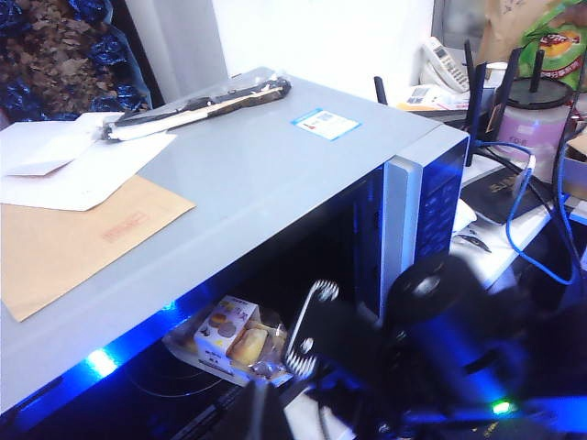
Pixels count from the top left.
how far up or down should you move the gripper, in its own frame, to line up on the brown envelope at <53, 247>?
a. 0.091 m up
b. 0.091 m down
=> b.
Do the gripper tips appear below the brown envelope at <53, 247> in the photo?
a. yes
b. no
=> a.
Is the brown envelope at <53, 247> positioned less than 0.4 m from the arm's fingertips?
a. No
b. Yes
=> b.
